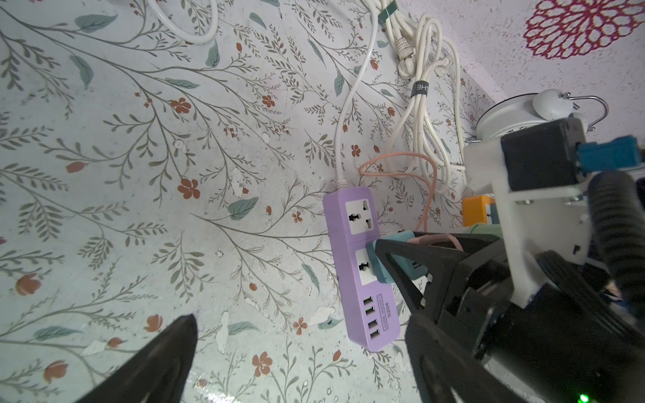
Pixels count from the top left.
(1) quick check: the purple power strip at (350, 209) left or right of the tool tip
Tell me briefly.
Solution: I'm going with right.
(2) Along the approach vector, what's the offset from the TCP to the purple power strip? I need it in cm. Tell me briefly.
Solution: Estimated 14.2 cm.
